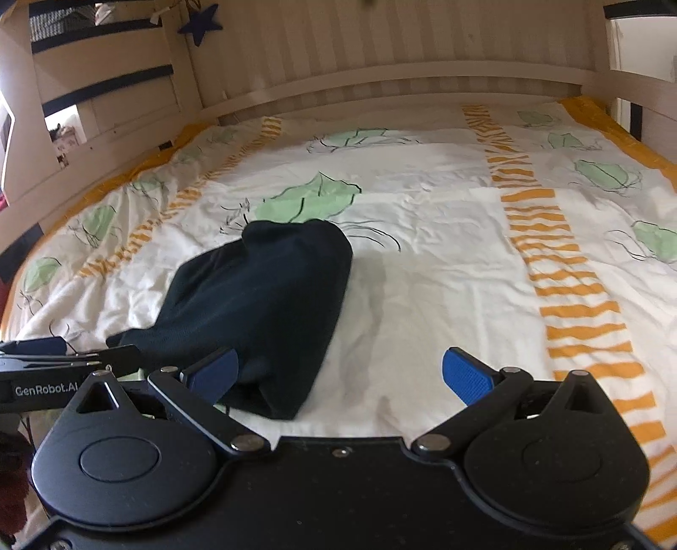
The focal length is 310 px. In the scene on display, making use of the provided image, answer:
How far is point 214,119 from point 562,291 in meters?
1.561

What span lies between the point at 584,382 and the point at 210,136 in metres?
1.444

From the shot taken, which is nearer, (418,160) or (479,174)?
(479,174)

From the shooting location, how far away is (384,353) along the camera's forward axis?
276 mm

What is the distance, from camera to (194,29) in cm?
102.4

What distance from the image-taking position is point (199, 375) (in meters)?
0.094

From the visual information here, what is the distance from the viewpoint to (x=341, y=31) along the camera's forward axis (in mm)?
1002

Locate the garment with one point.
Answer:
[262, 304]

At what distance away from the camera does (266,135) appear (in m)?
1.192

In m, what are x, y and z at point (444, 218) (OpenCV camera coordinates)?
(0.156, -0.091, 0.466)

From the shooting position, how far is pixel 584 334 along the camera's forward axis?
233 mm

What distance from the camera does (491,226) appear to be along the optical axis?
42.7 centimetres

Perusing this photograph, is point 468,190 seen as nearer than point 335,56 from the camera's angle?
Yes

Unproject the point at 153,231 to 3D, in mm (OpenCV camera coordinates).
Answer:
(-455, -108, 655)

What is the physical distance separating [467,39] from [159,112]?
1.336 metres

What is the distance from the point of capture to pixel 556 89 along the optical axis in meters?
0.896

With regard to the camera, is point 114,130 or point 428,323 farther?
point 114,130

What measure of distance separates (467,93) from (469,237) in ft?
3.178
